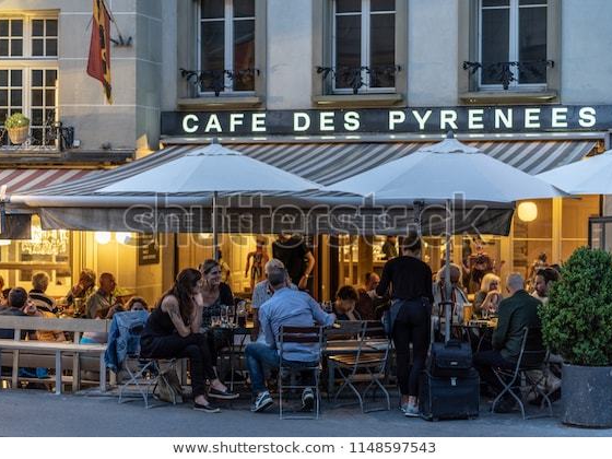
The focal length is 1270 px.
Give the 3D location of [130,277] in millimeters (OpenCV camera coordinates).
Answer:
(-2503, 678, 18138)

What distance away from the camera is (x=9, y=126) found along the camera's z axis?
59.6 ft

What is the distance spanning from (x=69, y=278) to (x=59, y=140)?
6.67 ft

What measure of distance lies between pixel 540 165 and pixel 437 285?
261cm

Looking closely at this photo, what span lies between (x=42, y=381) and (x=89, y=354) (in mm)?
691

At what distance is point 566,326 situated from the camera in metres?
10.9

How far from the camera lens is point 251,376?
11711 mm

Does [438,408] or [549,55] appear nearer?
[438,408]

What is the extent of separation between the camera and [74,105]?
18.2 metres

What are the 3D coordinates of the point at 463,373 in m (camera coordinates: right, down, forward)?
(1.37, 1.25, 11.06)

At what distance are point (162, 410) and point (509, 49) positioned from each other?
8.05 meters

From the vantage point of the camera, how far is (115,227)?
14131 mm

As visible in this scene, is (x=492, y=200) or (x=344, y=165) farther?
(x=344, y=165)

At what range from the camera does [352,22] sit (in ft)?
59.1

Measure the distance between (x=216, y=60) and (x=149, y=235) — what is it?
108 inches

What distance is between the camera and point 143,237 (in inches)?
725

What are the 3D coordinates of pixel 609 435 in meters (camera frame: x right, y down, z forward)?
(2.52, 1.71, 10.57)

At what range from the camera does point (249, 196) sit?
13.8m

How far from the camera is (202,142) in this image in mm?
18374

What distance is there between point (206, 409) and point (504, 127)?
717cm

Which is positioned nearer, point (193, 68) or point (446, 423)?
point (446, 423)
